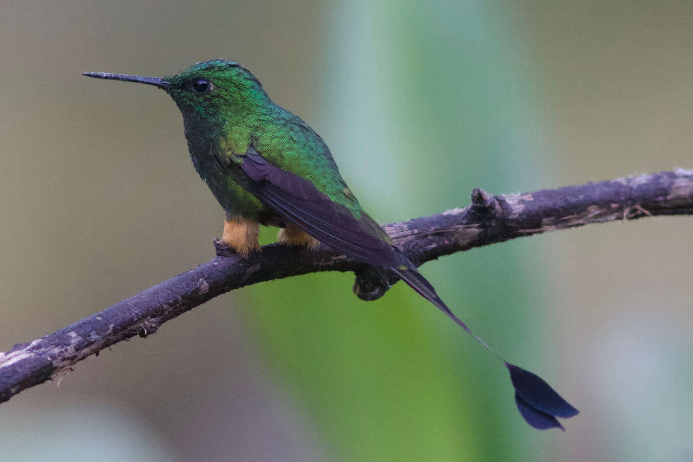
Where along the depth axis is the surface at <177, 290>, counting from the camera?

It's about 14.0 centimeters away.

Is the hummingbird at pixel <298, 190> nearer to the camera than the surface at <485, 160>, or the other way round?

The hummingbird at pixel <298, 190> is closest.

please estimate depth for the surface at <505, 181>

It's 18.2 centimeters away.

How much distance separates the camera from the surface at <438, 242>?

Somewhere near 16.0 centimeters.

